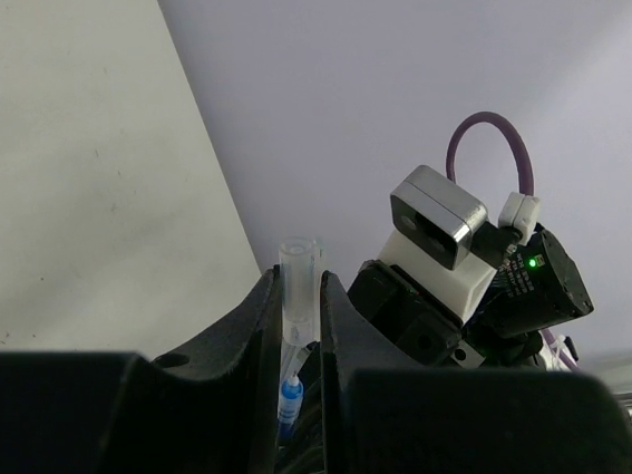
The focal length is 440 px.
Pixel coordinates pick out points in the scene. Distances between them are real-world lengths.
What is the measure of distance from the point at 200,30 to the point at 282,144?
0.244 m

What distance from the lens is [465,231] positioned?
0.195 meters

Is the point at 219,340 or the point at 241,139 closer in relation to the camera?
the point at 219,340

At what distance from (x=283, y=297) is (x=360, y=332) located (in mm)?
52

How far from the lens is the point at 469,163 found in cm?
75.9

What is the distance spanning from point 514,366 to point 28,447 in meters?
0.332

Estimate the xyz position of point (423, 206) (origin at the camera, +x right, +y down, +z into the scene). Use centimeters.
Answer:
(5.0, -1.4, 20.2)

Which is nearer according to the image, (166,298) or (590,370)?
(166,298)

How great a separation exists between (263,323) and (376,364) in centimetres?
3.0

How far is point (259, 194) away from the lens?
84.5 centimetres

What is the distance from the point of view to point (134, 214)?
20.64 inches

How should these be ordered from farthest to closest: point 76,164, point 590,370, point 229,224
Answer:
point 590,370
point 229,224
point 76,164

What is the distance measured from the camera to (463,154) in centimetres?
75.6

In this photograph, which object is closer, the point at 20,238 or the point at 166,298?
the point at 20,238

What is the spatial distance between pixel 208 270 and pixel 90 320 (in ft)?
0.793

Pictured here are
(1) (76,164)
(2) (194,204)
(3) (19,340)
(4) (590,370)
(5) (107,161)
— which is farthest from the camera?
(4) (590,370)

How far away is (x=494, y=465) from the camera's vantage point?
1.17 inches

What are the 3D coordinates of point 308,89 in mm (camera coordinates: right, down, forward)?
(-14, -259, 762)

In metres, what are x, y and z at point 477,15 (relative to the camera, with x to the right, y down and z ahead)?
(0.258, -0.354, 0.680)

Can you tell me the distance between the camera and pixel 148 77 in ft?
2.038

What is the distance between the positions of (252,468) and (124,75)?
1.969 ft

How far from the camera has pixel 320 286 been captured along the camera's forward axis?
135mm

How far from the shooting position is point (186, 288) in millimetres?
594
